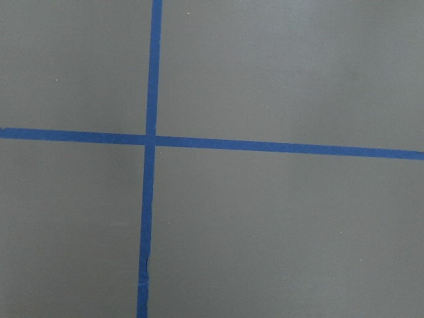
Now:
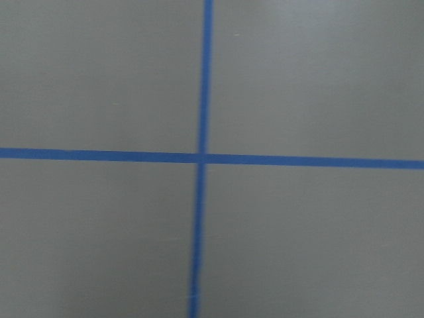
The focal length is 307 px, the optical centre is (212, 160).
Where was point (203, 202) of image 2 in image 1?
[151, 186]
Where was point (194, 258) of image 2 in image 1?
[142, 244]
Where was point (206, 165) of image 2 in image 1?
[155, 147]
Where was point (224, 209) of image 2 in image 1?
[174, 193]
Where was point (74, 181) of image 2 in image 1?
[10, 165]
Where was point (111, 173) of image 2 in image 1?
[52, 155]
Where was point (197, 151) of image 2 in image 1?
[145, 132]
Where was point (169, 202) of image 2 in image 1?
[115, 186]
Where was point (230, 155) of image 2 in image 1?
[181, 137]
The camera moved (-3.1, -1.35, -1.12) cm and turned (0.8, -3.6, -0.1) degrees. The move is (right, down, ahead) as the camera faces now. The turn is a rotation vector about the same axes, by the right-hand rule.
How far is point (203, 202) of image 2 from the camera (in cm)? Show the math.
Same point in image 1: (151, 186)
Lens distortion: small
With the camera's turn undone = (151, 186) rotated by (-0.8, 3.6, 0.1) degrees = (171, 190)
Disparity in x = 171 − 203 = -32 px
Pixels from centre = 171 − 212 = -41 px
Depth = (focal length × move right − pixels from centre × move ahead) ÷ disparity = (307 × (-3.1) − (-41) × (-1.12)) ÷ (-32) = (-951.7 − 45.92) ÷ (-32) = -997.62 ÷ (-32) = 31.2 cm
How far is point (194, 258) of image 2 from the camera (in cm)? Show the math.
Same point in image 1: (142, 244)
Lens distortion: small
With the camera's turn undone = (142, 244) rotated by (-0.8, 3.6, 0.1) degrees = (162, 247)
Disparity in x = 162 − 194 = -32 px
Pixels from centre = 162 − 212 = -50 px
Depth = (focal length × move right − pixels from centre × move ahead) ÷ disparity = (307 × (-3.1) − (-50) × (-1.12)) ÷ (-32) = (-951.7 − 56) ÷ (-32) = -1007.7 ÷ (-32) = 31.5 cm
